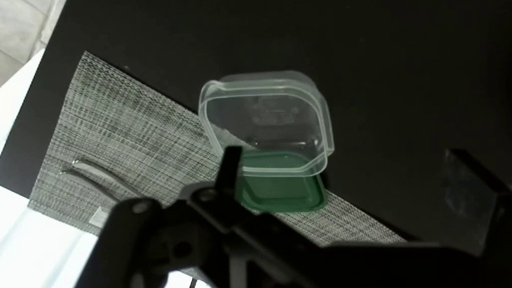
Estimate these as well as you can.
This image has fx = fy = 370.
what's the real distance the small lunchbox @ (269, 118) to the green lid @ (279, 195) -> about 10.5 cm
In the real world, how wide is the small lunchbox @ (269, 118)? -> about 10.6 cm
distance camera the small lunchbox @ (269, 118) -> about 29.2 cm
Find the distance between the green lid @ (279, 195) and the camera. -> about 36.6 cm
